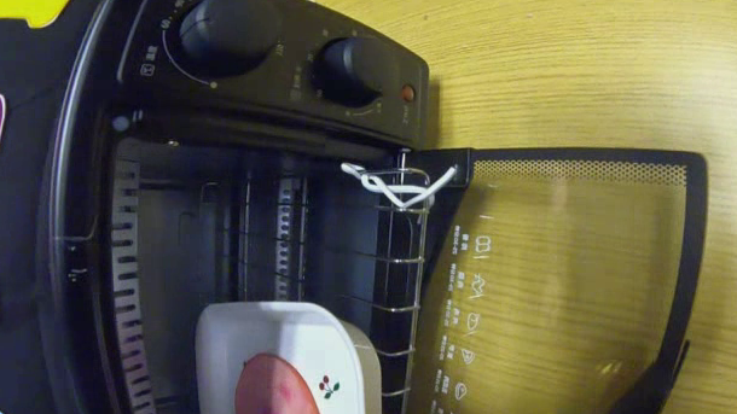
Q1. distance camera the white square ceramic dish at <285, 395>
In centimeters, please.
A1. 18.0cm

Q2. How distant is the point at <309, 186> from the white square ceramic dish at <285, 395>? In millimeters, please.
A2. 148mm

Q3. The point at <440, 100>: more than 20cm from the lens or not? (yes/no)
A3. yes

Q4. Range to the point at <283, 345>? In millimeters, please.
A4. 187mm

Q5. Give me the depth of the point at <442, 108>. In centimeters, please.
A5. 24.1cm

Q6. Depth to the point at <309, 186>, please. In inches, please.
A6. 10.1in

